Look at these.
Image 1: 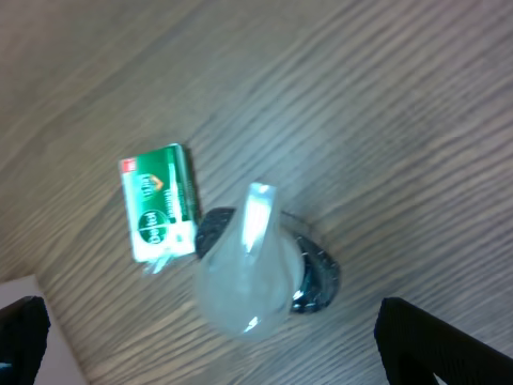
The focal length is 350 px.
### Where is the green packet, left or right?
left

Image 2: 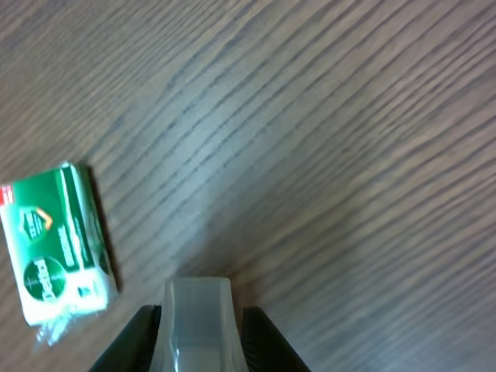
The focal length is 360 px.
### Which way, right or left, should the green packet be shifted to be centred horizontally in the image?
right

